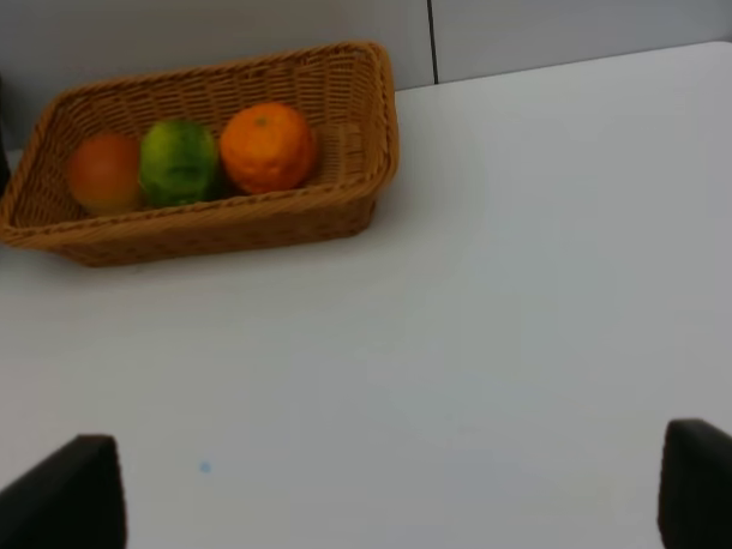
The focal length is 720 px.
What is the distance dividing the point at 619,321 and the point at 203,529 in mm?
277

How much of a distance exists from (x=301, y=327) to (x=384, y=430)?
103mm

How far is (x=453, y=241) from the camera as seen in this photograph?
1.728 ft

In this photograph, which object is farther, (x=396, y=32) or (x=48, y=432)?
(x=396, y=32)

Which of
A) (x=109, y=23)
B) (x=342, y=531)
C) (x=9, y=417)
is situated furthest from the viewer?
(x=109, y=23)

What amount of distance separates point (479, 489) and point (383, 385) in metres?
0.09

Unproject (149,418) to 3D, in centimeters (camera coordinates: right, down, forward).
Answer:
(-13.7, 9.2, 46.0)

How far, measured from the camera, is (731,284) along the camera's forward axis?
0.46m

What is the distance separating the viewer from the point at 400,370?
454mm

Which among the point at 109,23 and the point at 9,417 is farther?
the point at 109,23

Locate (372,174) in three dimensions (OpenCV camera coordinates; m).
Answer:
(0.004, -0.068, 0.491)

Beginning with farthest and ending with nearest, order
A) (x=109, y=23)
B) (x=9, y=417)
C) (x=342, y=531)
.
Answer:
(x=109, y=23) > (x=9, y=417) > (x=342, y=531)

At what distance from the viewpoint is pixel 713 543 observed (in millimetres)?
102

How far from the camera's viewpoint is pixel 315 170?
0.60 m

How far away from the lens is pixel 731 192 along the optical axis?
51.5cm

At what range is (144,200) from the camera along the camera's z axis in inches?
22.02

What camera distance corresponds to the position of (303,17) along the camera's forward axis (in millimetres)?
609

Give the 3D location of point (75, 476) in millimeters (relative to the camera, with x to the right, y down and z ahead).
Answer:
(-41, 28, 102)

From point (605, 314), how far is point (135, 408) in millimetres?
306

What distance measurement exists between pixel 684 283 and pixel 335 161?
0.28m

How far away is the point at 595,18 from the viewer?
629 millimetres

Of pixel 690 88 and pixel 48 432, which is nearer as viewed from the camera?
pixel 48 432

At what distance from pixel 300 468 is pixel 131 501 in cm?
10.0
